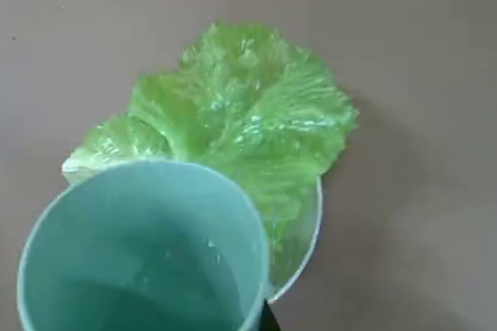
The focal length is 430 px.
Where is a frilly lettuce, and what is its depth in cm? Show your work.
Pixel: (240, 128)
Edges: (137, 82), (305, 195)
Size in the image = √((305 − 137)² + (195 − 82)²) = 202 px
Actual size ≈ 10.4 cm
Distance from the camera = focal length × actual size / size in the image = 430 × 10.4 / 202 = 22.1 cm
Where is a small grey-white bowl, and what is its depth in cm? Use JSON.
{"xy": [305, 244], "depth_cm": 20.1}
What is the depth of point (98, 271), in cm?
15.4
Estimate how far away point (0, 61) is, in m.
0.439
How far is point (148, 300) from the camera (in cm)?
16.9
